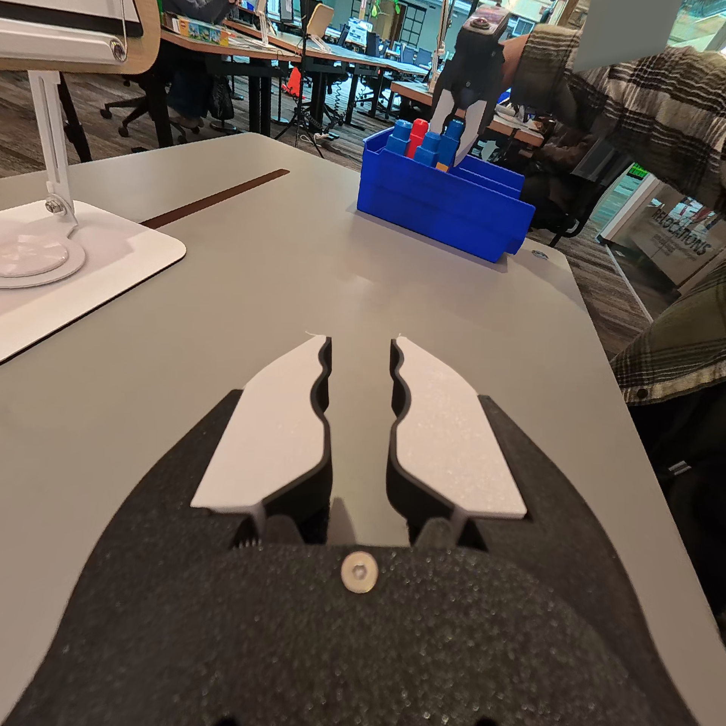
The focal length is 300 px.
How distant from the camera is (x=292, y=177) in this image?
0.570 m

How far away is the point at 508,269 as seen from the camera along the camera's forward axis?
53.0cm

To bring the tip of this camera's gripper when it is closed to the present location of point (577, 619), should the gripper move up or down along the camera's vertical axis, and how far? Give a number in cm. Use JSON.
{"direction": "down", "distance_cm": 4.8}

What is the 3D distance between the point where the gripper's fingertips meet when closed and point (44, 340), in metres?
0.248

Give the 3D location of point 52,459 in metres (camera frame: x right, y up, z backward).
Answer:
(-0.179, -0.056, -0.176)

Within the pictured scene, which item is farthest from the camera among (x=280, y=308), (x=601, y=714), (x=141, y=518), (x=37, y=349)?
(x=280, y=308)

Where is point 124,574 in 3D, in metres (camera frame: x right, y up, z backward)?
(-0.040, -0.036, -0.052)

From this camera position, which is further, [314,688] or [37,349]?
[37,349]

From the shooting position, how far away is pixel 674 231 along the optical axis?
9.564 ft

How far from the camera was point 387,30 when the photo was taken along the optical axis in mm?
4985

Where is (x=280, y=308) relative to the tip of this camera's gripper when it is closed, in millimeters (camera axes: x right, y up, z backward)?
(-84, 46, -168)

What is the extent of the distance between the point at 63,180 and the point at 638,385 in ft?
2.280

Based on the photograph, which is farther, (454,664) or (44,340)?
(44,340)

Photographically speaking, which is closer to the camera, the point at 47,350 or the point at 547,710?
the point at 547,710

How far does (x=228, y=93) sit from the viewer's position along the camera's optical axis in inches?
106.32

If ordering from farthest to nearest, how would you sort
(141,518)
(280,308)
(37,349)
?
(280,308) → (37,349) → (141,518)

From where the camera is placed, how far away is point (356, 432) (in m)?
0.237

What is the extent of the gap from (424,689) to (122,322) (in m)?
0.308

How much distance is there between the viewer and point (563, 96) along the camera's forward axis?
451 millimetres

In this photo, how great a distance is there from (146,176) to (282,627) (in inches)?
22.56

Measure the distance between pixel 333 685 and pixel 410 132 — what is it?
1.949ft

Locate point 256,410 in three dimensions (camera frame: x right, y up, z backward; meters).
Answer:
(-0.030, -0.013, -0.086)

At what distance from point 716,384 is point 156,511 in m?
0.496

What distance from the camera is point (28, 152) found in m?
1.813

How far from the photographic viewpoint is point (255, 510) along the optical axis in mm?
62

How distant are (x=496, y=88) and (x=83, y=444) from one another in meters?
0.643

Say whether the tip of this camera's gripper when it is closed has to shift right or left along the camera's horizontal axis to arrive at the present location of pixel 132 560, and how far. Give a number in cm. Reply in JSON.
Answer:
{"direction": "left", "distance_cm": 3.9}
